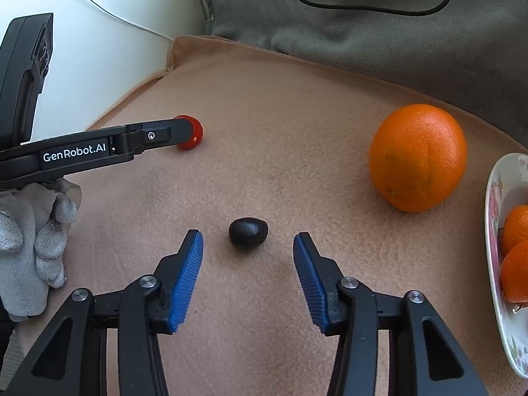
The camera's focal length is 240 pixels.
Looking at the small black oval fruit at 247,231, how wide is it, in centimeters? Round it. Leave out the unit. 2
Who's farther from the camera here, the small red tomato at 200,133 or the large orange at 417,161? small red tomato
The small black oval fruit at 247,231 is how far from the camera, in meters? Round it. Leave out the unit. 0.13
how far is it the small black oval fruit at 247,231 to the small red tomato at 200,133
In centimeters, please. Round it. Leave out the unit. 11
